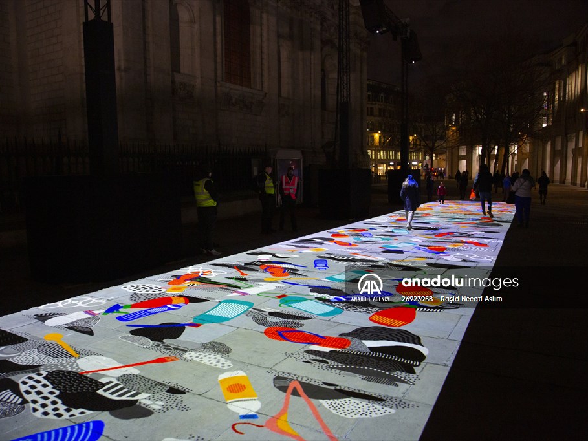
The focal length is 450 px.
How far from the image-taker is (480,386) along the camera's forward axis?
368cm

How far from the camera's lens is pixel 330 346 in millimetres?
4632

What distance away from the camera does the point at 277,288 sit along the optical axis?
6.98 metres

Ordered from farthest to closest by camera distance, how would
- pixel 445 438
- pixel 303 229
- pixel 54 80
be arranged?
pixel 54 80 > pixel 303 229 > pixel 445 438

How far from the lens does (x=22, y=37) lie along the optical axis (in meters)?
19.1

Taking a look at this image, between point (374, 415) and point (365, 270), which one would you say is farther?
point (365, 270)

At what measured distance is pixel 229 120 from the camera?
24867 millimetres

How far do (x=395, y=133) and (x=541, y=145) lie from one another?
1839 cm

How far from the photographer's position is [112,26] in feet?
26.2

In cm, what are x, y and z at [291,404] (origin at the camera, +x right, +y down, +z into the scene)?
(-2, 141, 345)

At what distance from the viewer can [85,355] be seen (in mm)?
4469

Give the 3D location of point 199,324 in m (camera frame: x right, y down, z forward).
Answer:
(-1.12, 1.24, 5.35)

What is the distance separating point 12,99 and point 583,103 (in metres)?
43.4

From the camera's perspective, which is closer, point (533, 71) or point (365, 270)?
point (365, 270)

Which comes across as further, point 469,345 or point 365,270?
point 365,270

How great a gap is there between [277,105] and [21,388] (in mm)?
26457

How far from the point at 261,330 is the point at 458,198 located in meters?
25.5

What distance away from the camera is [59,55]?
18693 millimetres

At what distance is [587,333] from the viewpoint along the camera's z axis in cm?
485

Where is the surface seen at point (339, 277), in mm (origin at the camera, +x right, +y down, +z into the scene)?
(782, 963, 7670)

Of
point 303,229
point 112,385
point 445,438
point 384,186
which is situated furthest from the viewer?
point 384,186

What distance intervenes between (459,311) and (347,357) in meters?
2.14

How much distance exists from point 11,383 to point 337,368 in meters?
2.84
